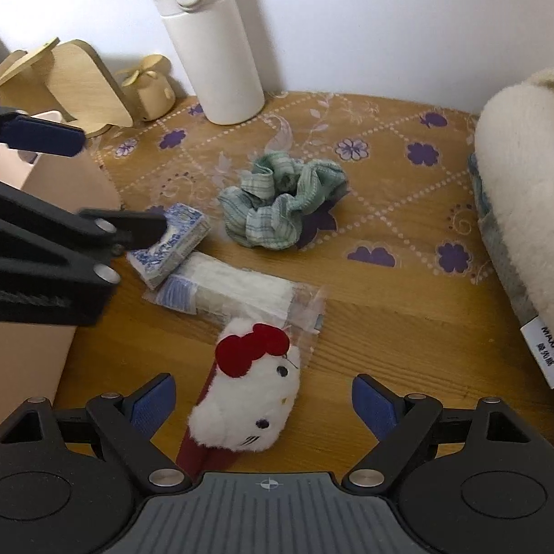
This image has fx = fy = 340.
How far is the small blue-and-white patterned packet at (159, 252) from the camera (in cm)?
24.0
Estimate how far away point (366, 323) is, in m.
0.204
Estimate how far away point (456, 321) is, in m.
0.190
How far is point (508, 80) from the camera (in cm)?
19.7
